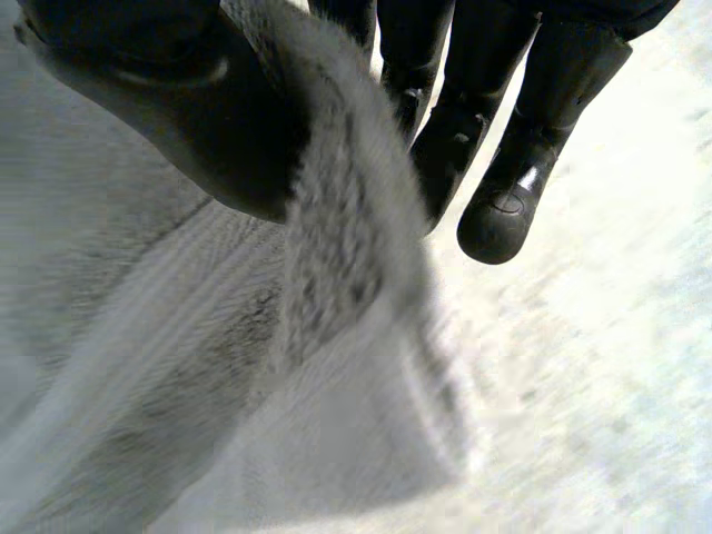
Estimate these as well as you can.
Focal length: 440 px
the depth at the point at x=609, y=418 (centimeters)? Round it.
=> approximately 50 cm
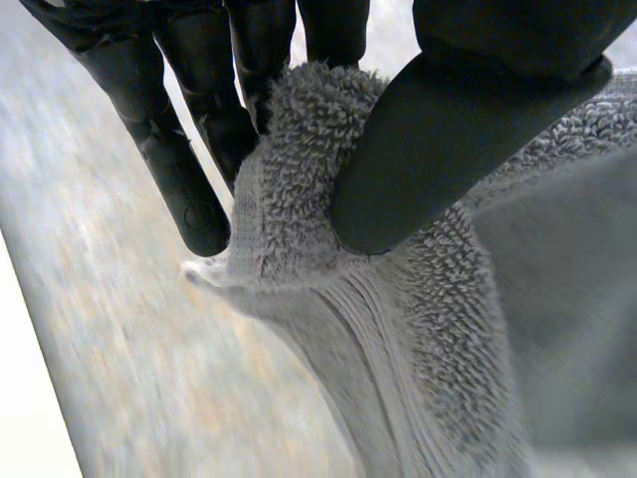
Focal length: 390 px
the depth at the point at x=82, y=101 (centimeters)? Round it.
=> approximately 63 cm
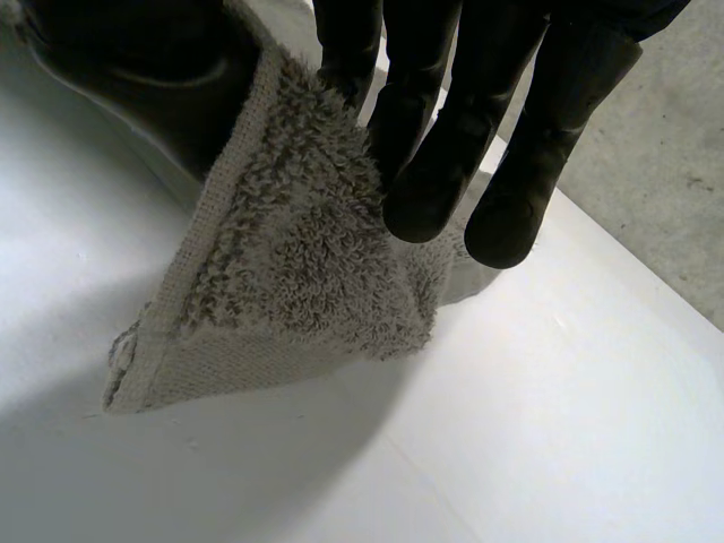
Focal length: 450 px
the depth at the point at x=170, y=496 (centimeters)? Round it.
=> approximately 10 cm
